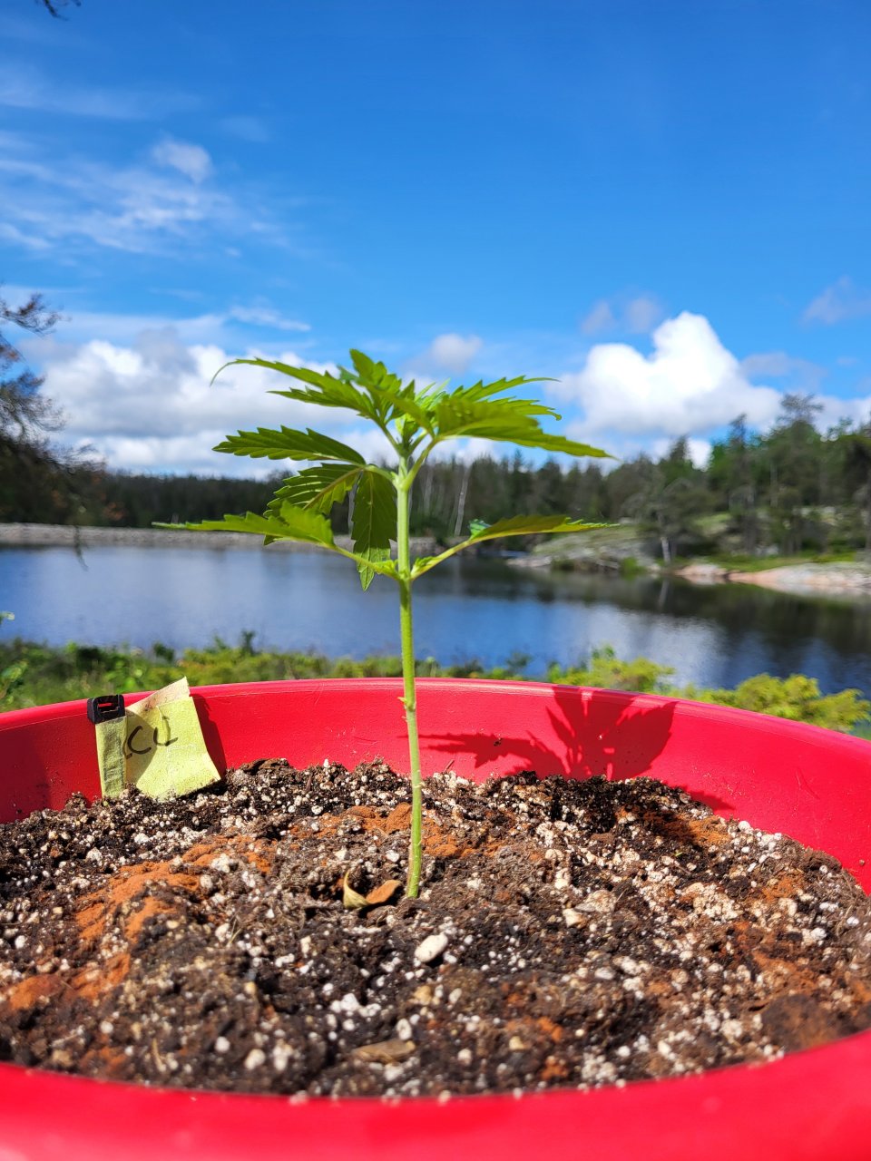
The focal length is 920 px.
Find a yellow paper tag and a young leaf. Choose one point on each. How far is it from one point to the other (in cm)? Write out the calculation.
Yellow paper tag: at (166, 745), depth ≈ 37.8 cm
Young leaf: at (269, 526), depth ≈ 25.0 cm
Offset across the image ≈ 10.5 cm
Depth offset = 37.8 - 25.0 = 12.8 cm
Straight-line distance = √(offset across the image² + depth offset²) = √(10.5² + 12.8²) = 16.6 cm
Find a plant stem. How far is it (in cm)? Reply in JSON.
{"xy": [410, 668], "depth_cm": 27.8}
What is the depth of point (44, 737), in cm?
35.8
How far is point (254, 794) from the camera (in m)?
0.373
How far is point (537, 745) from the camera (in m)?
0.396
